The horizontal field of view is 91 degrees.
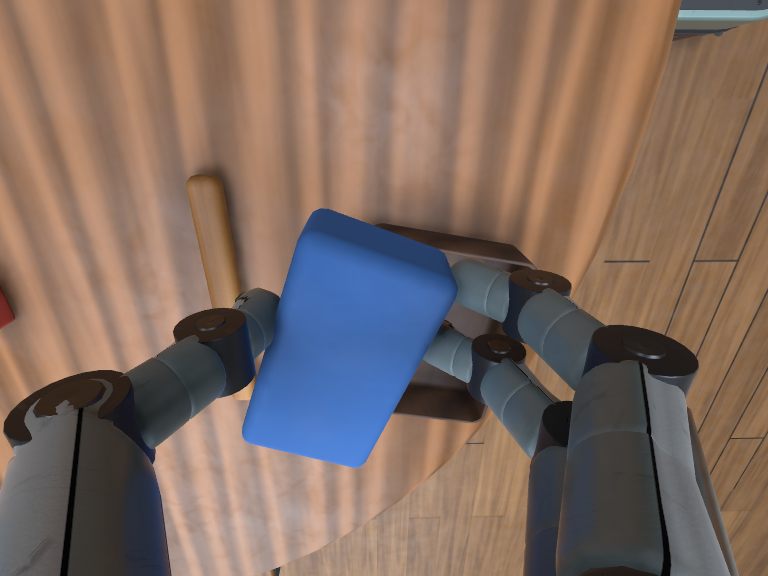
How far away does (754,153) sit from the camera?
40.13 inches

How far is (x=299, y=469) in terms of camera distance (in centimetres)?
40.3

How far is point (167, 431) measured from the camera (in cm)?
8.4

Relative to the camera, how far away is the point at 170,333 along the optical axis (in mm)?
327

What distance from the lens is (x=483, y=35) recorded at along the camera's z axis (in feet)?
0.784

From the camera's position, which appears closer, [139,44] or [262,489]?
[139,44]

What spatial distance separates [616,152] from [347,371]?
0.872ft

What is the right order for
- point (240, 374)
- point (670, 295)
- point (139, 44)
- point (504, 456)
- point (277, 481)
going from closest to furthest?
point (240, 374) < point (139, 44) < point (277, 481) < point (670, 295) < point (504, 456)

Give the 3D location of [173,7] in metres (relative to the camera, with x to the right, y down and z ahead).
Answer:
(-0.128, -0.171, 0.229)

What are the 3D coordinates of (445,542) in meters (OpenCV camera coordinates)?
(0.283, 1.172, 1.726)

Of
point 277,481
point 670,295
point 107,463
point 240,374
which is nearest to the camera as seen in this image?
point 107,463

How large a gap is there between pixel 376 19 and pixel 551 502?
267 millimetres

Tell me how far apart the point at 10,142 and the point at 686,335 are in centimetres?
165.3

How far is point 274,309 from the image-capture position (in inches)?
4.64

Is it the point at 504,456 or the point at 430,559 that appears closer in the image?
the point at 504,456

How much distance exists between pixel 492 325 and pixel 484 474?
145.4 centimetres

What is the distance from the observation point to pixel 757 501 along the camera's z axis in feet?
5.440

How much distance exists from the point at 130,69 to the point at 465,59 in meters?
0.217

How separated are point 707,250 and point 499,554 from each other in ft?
5.182

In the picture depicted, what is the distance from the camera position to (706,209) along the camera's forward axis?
1083 millimetres

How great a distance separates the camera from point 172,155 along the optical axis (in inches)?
10.42

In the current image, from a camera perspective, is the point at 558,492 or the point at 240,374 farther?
the point at 240,374

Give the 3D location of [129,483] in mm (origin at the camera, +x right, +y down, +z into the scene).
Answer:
(-41, 31, 60)
